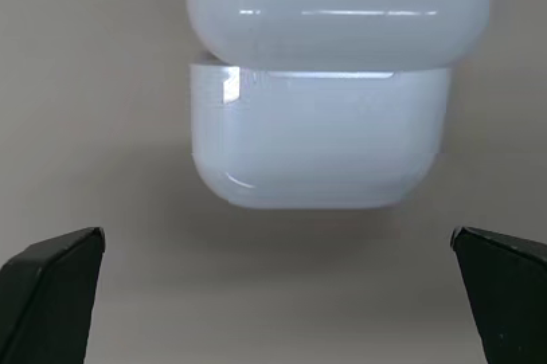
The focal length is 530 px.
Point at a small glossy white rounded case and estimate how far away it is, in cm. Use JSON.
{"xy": [333, 36], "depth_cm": 8.1}
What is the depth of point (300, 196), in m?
0.098
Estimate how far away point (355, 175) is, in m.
0.096
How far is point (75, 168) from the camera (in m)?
0.110
